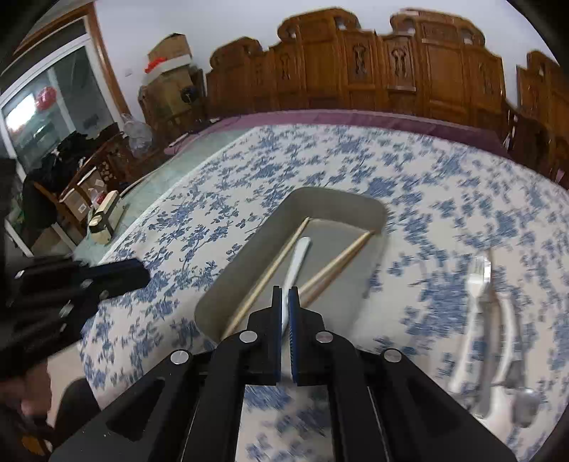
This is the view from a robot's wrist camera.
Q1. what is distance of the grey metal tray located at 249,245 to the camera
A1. 227 millimetres

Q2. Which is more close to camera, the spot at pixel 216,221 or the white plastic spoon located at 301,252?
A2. the white plastic spoon located at 301,252

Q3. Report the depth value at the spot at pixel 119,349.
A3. 216 millimetres

